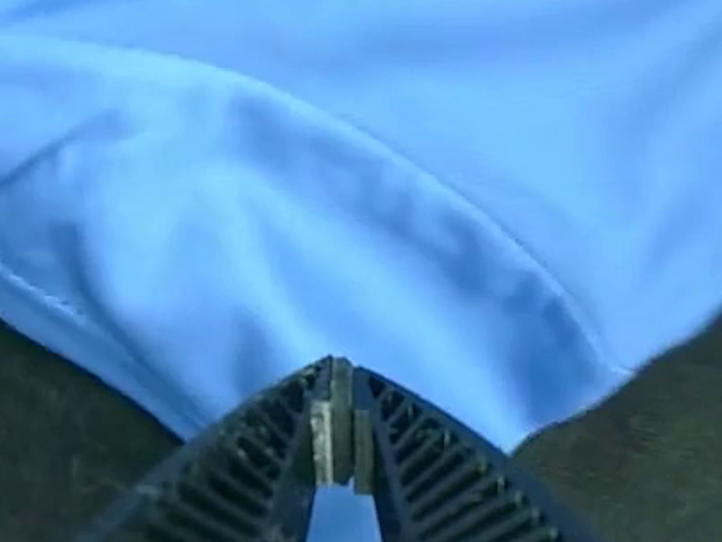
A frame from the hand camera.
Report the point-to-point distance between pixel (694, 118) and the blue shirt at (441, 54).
approx. 53 mm
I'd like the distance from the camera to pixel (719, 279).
approx. 166 mm
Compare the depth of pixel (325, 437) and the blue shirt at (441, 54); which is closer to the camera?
pixel (325, 437)
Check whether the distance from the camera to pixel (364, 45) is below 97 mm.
nope
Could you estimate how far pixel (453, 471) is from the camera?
approx. 104 mm
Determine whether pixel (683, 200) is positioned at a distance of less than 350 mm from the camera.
yep
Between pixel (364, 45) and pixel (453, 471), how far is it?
approx. 84 mm
